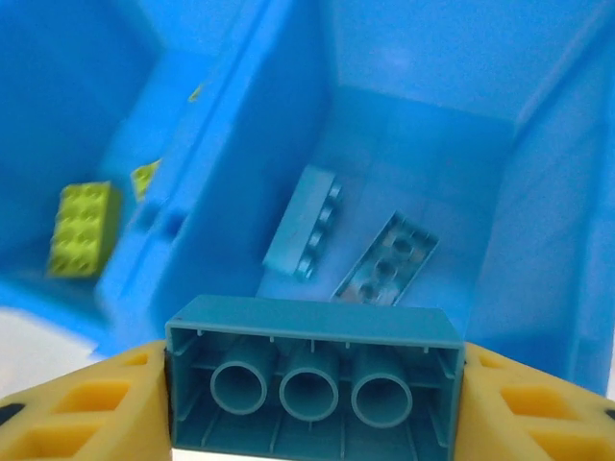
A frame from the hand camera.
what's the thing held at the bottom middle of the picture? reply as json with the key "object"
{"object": "teal toy building brick"}
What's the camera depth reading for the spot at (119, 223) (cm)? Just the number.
26.4
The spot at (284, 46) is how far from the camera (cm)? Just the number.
17.4
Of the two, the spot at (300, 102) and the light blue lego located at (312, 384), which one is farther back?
spot at (300, 102)
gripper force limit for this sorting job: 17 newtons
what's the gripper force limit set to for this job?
the gripper force limit is 17 newtons.
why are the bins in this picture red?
they aren't red, the bins are blue.
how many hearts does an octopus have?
three hearts
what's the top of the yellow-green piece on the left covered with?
it's covered with rows of small round studs.
